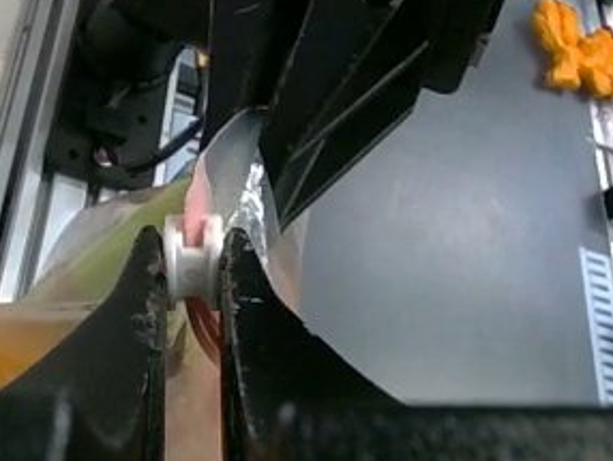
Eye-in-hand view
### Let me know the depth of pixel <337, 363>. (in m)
0.091 m.

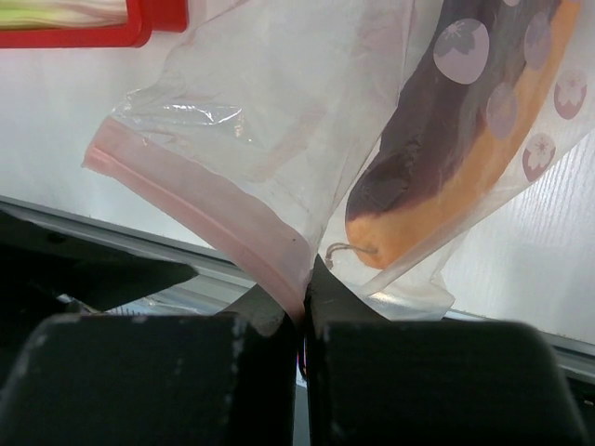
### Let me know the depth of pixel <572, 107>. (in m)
0.265 m.

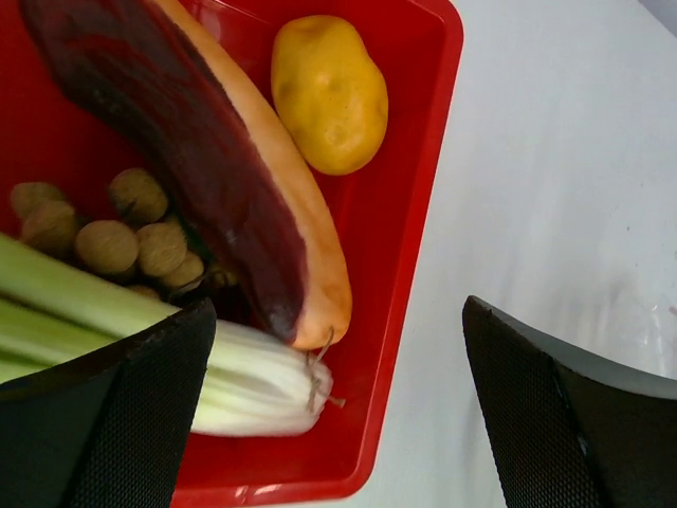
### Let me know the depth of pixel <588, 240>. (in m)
0.440 m.

